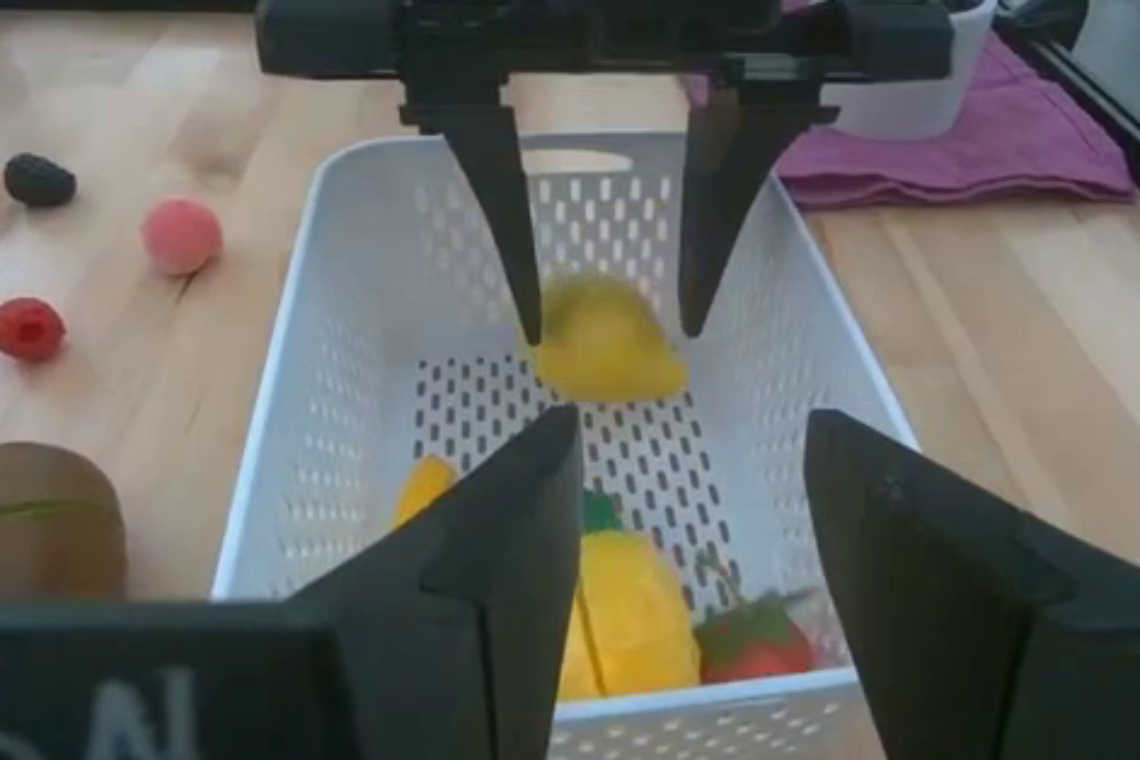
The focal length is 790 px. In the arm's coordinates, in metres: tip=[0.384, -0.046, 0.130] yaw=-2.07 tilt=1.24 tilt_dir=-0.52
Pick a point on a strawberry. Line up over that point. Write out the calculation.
Strawberry: at (753, 647)
Going straight down, the gripper lands at: (646, 690)
Gap right in the picture ≈ 0.034 m
Gap up in the picture ≈ 0.037 m
Picture right, in the arm's axes = (cos(yaw), sin(yaw)) = (cos(-2.07), sin(-2.07)) = (-0.479, -0.878)
Picture up, in the arm's axes = (-sin(yaw), cos(yaw)) = (0.878, -0.479)
Move = gap right × picture right + gap up × picture up = 0.034 × (-0.479, -0.878) + 0.037 × (0.878, -0.479) = (0.016, -0.048) m
Target = tip + move = (0.384, -0.046) + (0.016, -0.048) = (0.400, -0.094) m
Distance to move = √(0.016² + (-0.048)²) = 0.051 m
Lined up to begin with (within 0.02 m)? 0.051 ≥ 0.02, so no
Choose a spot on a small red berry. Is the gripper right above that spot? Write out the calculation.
Small red berry: at (27, 325)
Going straight down, the gripper lands at: (646, 690)
Gap right in the picture ≈ -0.228 m
Gap up in the picture ≈ 0.158 m
Picture right, in the arm's axes = (cos(yaw), sin(yaw)) = (cos(-2.07), sin(-2.07)) = (-0.479, -0.878)
Picture up, in the arm's axes = (-sin(yaw), cos(yaw)) = (0.878, -0.479)
Move = gap right × picture right + gap up × picture up = -0.228 × (-0.479, -0.878) + 0.158 × (0.878, -0.479) = (0.248, 0.125) m
Target = tip + move = (0.384, -0.046) + (0.248, 0.125) = (0.632, 0.079) m
Distance to move = √(0.248² + 0.125²) = 0.278 m
Lined up (within 0.02 m)? 0.278 ≥ 0.02, so no
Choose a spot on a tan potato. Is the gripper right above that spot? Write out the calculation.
Tan potato: at (13, 531)
Going straight down, the gripper lands at: (646, 690)
Gap right in the picture ≈ -0.162 m
Gap up in the picture ≈ 0.051 m
Picture right, in the arm's axes = (cos(yaw), sin(yaw)) = (cos(-2.07), sin(-2.07)) = (-0.479, -0.878)
Picture up, in the arm's axes = (-sin(yaw), cos(yaw)) = (0.878, -0.479)
Move = gap right × picture right + gap up × picture up = -0.162 × (-0.479, -0.878) + 0.051 × (0.878, -0.479) = (0.122, 0.118) m
Target = tip + move = (0.384, -0.046) + (0.122, 0.118) = (0.506, 0.072) m
Distance to move = √(0.122² + 0.118²) = 0.170 m
Lined up (within 0.02 m)? 0.170 ≥ 0.02, so no
